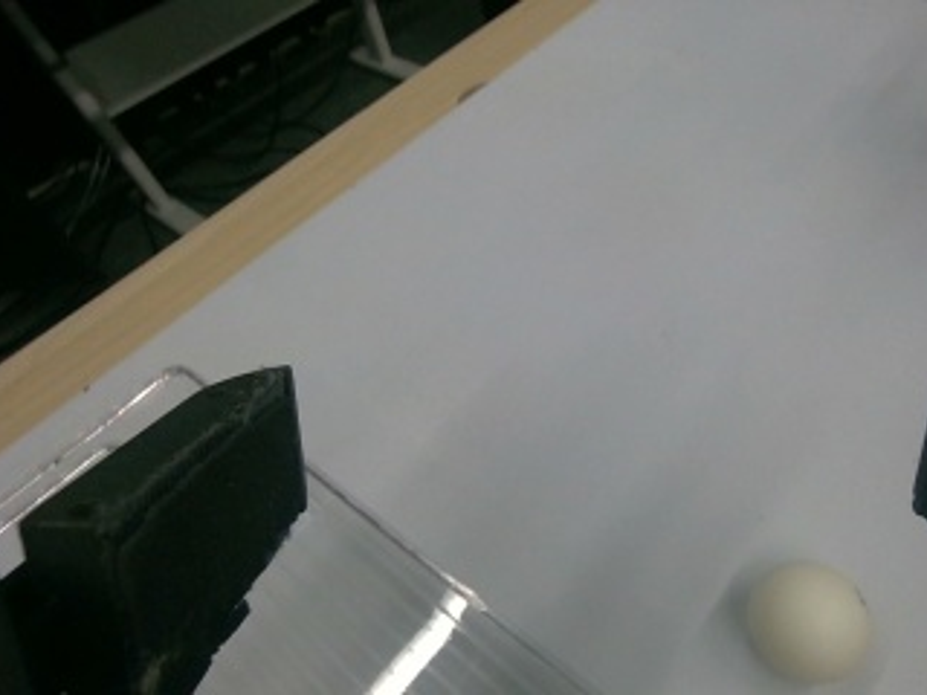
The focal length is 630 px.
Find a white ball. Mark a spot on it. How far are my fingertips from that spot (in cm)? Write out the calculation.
Where the fingertips would meet: pixel (606, 389), depth ≈ 11.4 cm
White ball: pixel (806, 615), depth ≈ 20.8 cm
Forward = object depth - fingertip depth = 20.8 - 11.4 = 9.4 cm
Right of the fingertips ≈ 7.5 cm
Down from the fingertips ≈ 8.1 cm
Distance = sqrt(forward^2 + right^2 + down^2) = sqrt(9.4^2 + 7.5^2 + 8.1^2) = 14.5 cm
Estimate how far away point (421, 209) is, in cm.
41.0
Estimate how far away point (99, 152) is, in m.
1.575
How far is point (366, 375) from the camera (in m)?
0.335
